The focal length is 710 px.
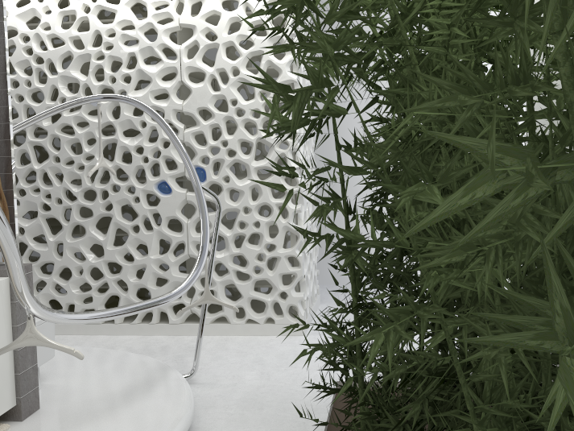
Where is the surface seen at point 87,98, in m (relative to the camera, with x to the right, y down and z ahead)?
(-1.55, -0.91, 5.58)

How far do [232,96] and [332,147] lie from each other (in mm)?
2399

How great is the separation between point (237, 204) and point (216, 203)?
115cm

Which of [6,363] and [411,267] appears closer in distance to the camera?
[411,267]

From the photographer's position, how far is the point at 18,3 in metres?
7.04

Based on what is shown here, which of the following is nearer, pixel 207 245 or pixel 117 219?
pixel 207 245

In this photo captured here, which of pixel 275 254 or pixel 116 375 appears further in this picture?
pixel 275 254

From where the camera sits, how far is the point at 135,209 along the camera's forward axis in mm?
6300

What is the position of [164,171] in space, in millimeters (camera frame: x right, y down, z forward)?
(-1062, -379, 6227)

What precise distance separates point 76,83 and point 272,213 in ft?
7.30

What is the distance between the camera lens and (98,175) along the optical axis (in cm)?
632

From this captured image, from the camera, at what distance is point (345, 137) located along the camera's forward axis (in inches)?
323

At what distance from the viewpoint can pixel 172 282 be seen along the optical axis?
6.32 metres

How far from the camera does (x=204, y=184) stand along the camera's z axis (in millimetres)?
6181

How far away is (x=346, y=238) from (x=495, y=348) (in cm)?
50

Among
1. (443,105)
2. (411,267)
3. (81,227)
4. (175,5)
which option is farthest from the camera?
(81,227)

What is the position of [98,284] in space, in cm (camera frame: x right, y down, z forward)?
(-167, 61, 642)

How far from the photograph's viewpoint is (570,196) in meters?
0.99

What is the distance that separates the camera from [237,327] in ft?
20.5

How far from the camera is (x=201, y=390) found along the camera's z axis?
4.89 metres

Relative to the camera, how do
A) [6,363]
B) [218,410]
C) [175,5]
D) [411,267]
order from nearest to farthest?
[411,267] → [6,363] → [218,410] → [175,5]

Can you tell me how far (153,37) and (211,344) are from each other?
411 centimetres

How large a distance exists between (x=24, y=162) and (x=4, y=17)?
3.92 m
